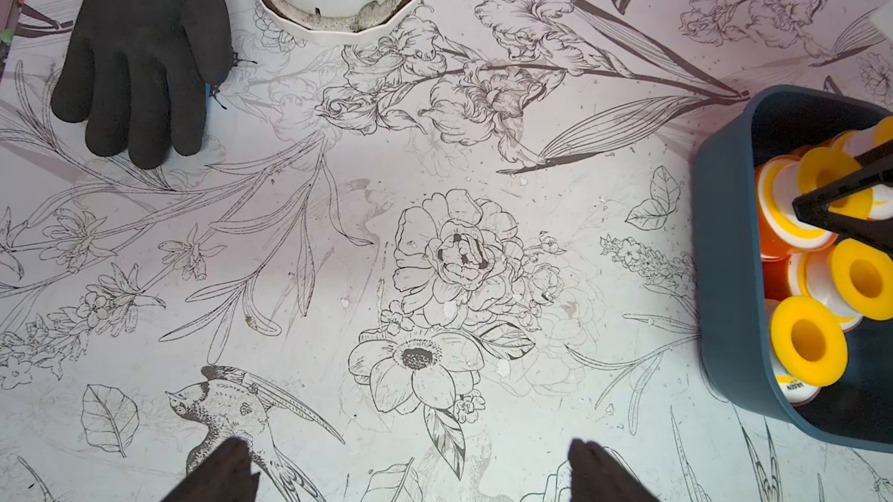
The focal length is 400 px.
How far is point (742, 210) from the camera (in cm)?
28.9
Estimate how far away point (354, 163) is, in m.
0.323
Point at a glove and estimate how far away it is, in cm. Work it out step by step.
Pixel: (148, 44)
Endpoints: (84, 0), (231, 46)
Span in pixels = √((231 - 84)² + (46 - 0)²) = 154 px
True span ≈ 11.3 cm
Distance from the camera = focal length × true span / span in pixels = 400 × 11.3 / 154 = 29.4 cm
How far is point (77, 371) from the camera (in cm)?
26.8
